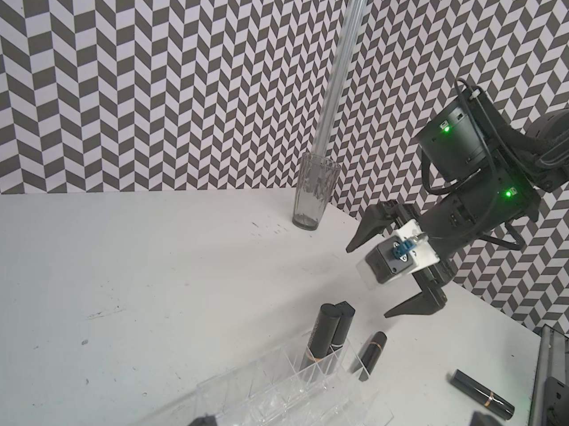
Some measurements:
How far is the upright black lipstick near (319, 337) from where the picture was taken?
29.7 centimeters.
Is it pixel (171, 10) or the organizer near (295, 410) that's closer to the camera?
The organizer near (295, 410).
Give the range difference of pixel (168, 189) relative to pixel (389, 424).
38.1 centimeters.
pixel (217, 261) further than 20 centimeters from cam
Yes.
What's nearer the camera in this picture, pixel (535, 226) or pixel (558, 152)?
Pixel (558, 152).
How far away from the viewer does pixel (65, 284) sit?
36.7 centimeters.
